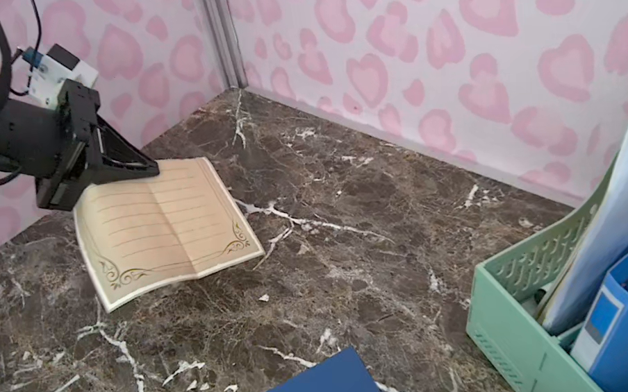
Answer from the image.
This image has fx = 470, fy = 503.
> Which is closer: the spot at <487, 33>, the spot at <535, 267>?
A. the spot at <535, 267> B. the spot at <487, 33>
A
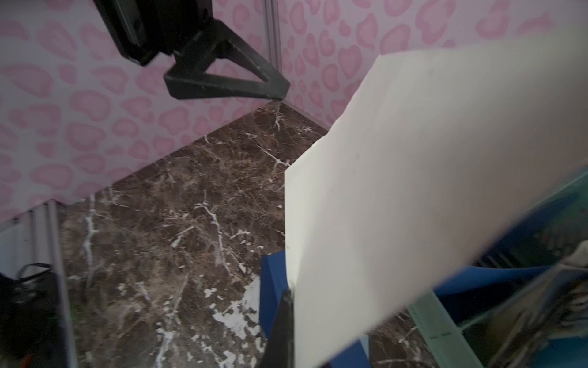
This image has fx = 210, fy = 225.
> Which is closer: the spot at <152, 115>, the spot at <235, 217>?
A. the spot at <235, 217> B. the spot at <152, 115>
A
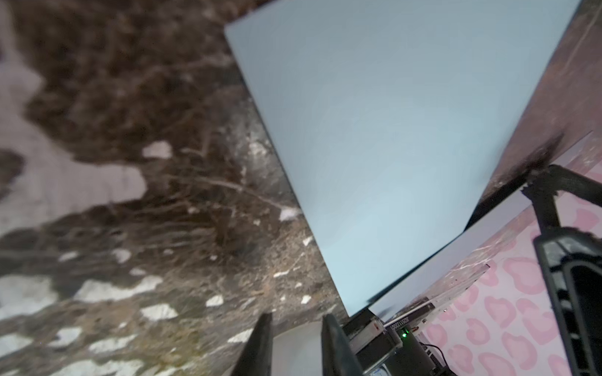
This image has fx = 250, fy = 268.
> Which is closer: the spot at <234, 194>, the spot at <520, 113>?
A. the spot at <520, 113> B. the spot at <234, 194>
B
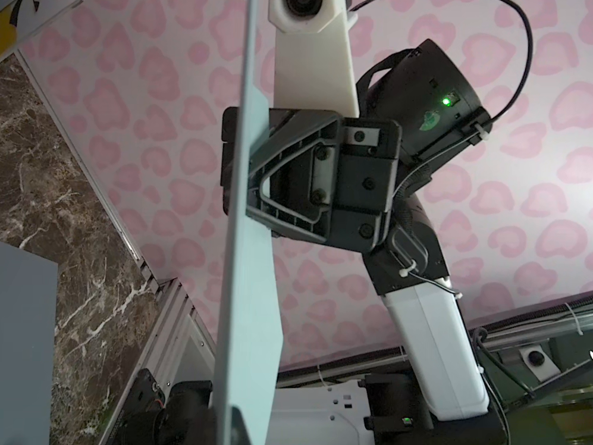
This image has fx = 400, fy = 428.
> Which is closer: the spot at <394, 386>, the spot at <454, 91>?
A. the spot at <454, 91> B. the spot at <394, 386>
A
